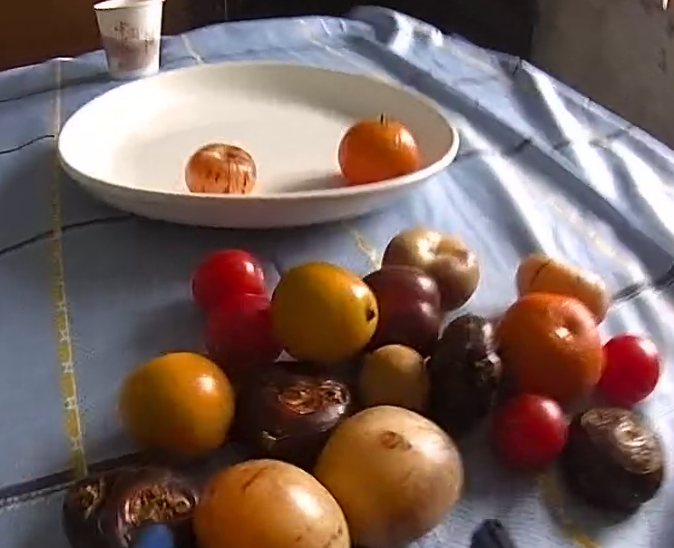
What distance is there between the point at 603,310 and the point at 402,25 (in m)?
0.58

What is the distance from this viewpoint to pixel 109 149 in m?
0.36

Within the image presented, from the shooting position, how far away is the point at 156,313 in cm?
24.4

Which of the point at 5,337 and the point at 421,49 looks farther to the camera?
the point at 421,49

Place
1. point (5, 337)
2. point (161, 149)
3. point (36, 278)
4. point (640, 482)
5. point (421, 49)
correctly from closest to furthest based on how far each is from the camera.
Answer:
point (640, 482)
point (5, 337)
point (36, 278)
point (161, 149)
point (421, 49)

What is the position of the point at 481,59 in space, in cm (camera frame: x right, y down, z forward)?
(17.2, -26.6, 62.9)

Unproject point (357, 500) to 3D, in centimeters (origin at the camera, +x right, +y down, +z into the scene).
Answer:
(0.6, 6.3, 14.8)

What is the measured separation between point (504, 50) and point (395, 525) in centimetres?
172.6

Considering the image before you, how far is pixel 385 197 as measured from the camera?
28.6 centimetres

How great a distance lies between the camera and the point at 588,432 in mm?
181

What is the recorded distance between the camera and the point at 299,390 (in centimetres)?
18.9

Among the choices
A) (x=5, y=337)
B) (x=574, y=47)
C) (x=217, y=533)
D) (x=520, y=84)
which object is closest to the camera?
(x=217, y=533)

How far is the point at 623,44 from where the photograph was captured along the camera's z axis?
1421 millimetres

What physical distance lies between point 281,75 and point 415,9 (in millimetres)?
1160

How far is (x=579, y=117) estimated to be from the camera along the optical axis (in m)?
0.50

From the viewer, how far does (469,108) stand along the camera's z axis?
1.567 ft

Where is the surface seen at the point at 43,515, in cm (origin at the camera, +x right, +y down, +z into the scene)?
(-10.1, 7.8, 15.8)

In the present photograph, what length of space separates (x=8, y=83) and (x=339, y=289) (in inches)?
22.16

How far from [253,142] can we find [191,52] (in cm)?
30.2

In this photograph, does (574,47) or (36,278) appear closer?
(36,278)

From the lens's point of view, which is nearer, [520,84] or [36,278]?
[36,278]

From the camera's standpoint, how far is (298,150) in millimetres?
378

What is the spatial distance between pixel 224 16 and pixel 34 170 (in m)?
1.06
